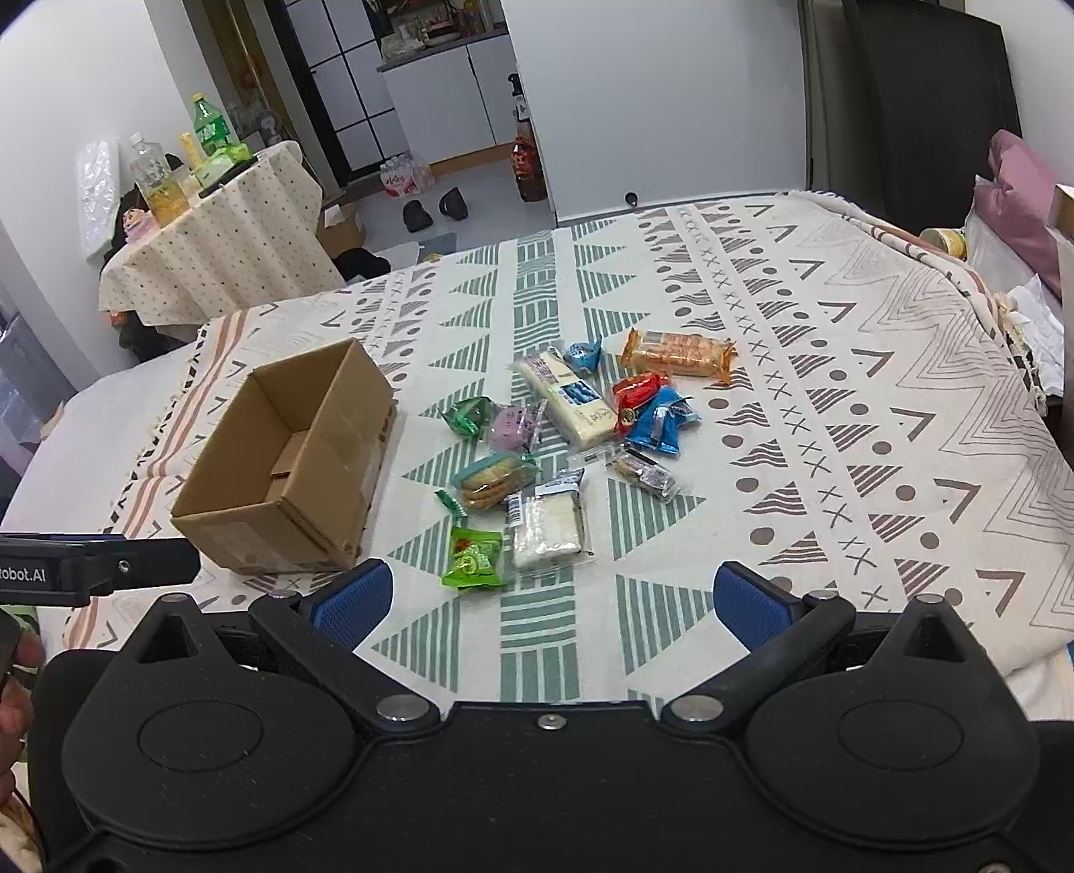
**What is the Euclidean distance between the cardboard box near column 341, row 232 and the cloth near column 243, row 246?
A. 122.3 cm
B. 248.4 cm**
A.

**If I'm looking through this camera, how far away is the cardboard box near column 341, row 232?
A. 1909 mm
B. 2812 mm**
A.

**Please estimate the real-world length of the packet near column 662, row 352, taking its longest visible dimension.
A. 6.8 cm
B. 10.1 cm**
B.

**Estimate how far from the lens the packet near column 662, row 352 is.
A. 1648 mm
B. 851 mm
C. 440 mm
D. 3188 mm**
C.

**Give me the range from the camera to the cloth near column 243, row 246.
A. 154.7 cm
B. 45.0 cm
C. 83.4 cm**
C.

